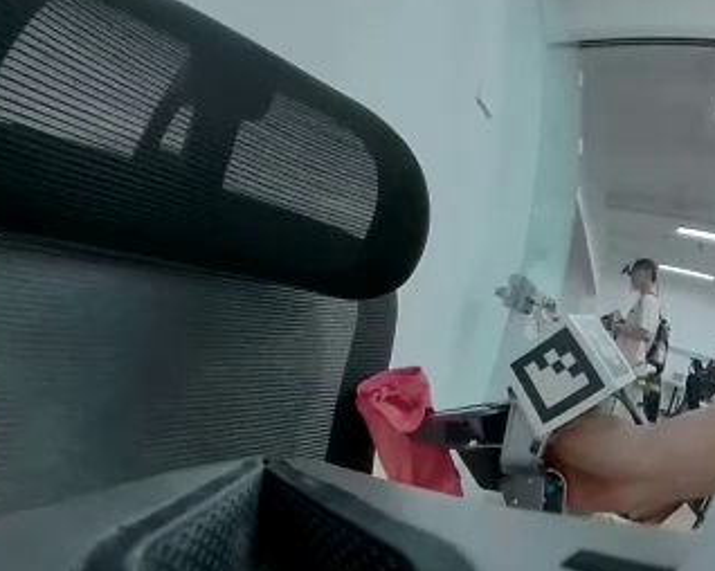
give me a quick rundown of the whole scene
A mesh-backed chair fills the left side, next to a pale wall. On the right, a bare arm reaches in with a handheld device carrying a square black-and-white marker, which is up against a piece of cloth. Further back, a person in a cap and light top stands in a bright room with ceiling lights.
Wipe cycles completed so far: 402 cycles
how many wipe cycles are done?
402 wipe cycles have been completed so far.
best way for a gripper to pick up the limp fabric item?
Pinch a fold and lift gently.
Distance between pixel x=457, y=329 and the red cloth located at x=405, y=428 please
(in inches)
20.2 inches
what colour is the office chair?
Black.
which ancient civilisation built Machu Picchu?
Machu Picchu was built by the Inca in the 15th century.
